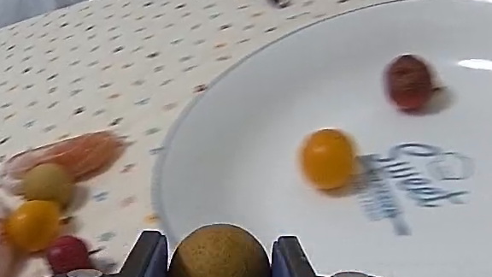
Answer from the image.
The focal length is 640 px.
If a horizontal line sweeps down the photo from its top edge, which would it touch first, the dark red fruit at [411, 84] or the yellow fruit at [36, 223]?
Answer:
The dark red fruit
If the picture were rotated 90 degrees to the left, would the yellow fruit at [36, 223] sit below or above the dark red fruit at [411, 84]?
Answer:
Below
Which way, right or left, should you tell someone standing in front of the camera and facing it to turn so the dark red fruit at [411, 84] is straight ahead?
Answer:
Left
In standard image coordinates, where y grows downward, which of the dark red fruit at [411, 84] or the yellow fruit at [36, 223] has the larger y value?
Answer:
The yellow fruit
